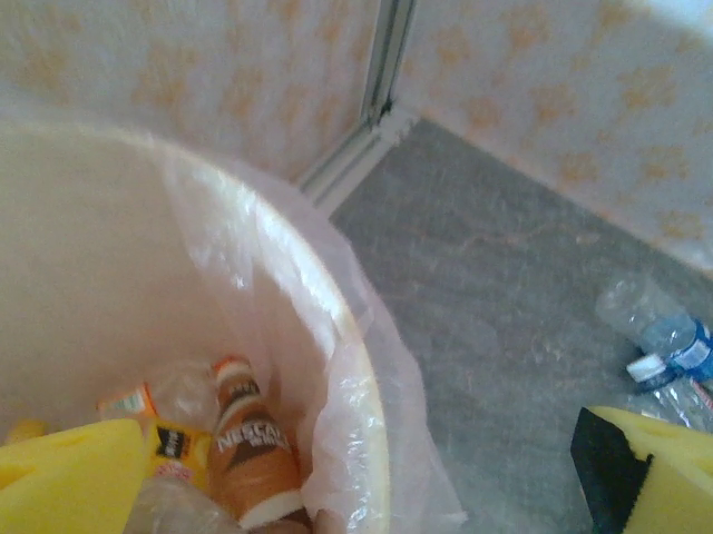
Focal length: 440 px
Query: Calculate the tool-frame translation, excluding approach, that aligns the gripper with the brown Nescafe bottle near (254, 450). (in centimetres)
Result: 5 cm to the left, then 12 cm down.
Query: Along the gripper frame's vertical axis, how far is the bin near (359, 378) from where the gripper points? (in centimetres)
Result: 3 cm down.
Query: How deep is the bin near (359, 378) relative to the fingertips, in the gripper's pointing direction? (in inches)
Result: About 2 in.
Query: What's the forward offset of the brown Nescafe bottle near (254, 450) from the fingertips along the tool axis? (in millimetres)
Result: About 98 mm.
